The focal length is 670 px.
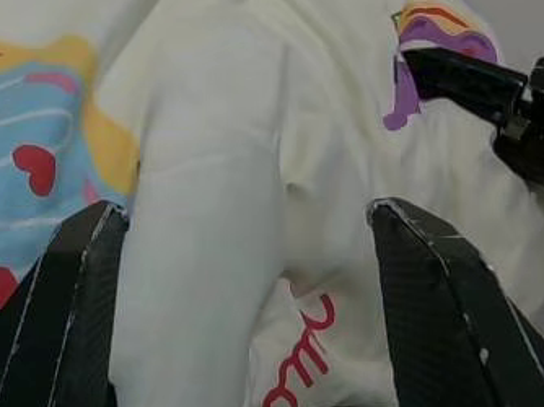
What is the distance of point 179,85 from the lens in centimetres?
27.8

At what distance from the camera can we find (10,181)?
19.6cm

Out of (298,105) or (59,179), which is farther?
(298,105)

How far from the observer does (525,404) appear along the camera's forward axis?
0.074 metres

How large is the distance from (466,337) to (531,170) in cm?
31.8

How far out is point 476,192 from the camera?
0.391 meters

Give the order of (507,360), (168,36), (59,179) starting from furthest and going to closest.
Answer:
(168,36) > (59,179) > (507,360)

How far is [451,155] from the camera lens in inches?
15.43

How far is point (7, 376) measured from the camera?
0.072 meters

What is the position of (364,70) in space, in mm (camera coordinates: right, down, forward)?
(50, -73, 370)

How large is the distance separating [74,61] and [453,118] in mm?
230

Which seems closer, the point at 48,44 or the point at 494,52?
the point at 48,44

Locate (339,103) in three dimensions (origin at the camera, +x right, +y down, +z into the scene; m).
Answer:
(0.034, -0.052, 0.349)

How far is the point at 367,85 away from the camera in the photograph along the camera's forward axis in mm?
367

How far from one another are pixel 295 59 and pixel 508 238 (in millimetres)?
157

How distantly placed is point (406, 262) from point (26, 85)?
16.9 cm

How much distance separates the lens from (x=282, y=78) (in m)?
0.327

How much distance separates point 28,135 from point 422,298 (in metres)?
0.154

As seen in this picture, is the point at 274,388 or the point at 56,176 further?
the point at 274,388

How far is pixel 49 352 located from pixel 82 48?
0.645 ft

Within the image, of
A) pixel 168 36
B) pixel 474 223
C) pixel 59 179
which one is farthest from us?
pixel 474 223

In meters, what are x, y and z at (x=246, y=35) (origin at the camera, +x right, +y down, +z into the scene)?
(-0.013, -0.083, 0.326)

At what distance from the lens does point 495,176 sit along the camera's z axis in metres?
0.389
